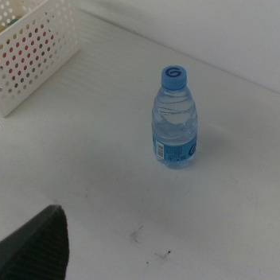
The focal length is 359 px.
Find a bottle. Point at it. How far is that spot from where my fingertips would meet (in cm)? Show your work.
Where the fingertips would meet: at (177, 232), depth ≈ 11.9 cm
Bottle: at (176, 120), depth ≈ 46.5 cm
Forward = object depth − fingertip depth = 46.5 − 11.9 = 34.6 cm
Right of the fingertips ≈ 1.8 cm
Down from the fingertips ≈ -5.2 cm
Straight-line distance = √(forward² + right² + down²) = √(34.6² + 1.8² + (-5.2)²) = 35.0 cm
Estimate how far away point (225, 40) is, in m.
0.658
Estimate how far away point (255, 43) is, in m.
0.620
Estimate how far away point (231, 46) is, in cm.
65.7
